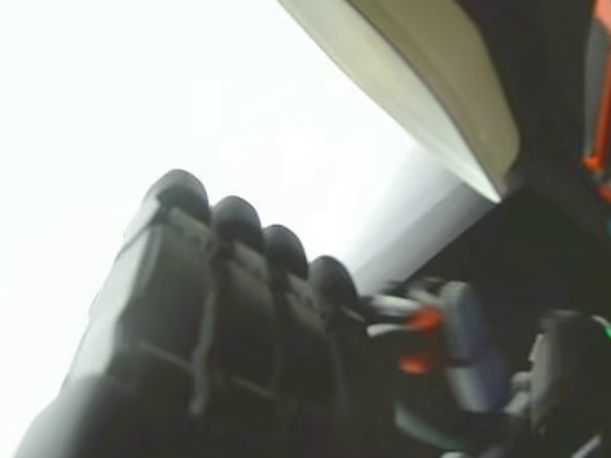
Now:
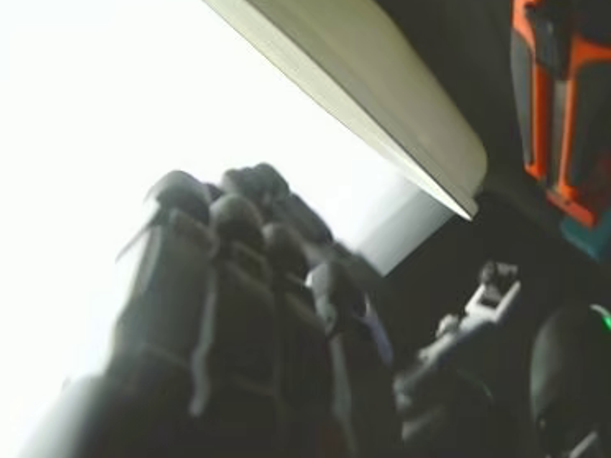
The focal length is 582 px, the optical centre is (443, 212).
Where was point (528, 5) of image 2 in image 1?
out of view
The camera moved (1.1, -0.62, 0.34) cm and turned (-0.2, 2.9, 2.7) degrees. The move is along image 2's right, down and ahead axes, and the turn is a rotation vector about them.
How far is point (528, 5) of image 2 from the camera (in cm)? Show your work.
Match in image 1: out of view, so can't triangulate
Depth by eye ≈ 12.7 cm
